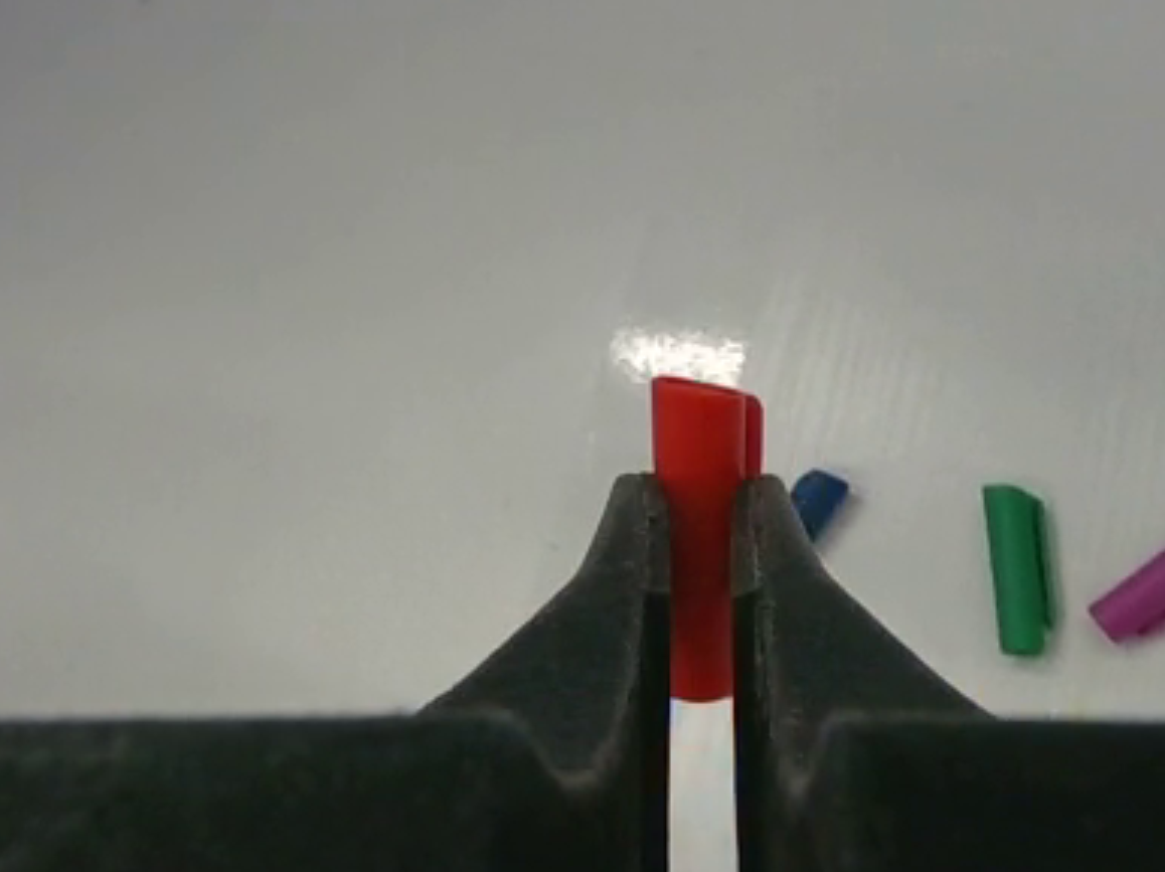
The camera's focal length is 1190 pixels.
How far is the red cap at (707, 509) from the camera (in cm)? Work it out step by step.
Actual span ≈ 3.6 cm
Edge pixels: (707, 384), (707, 698)
Span in the image = 698 − 384 = 314 px
Depth = focal length × actual span ÷ span in the image = 1190 × 3.6 ÷ 314 = 13.6 cm
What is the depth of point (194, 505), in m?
0.420
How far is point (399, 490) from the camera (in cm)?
38.5
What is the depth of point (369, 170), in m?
0.443
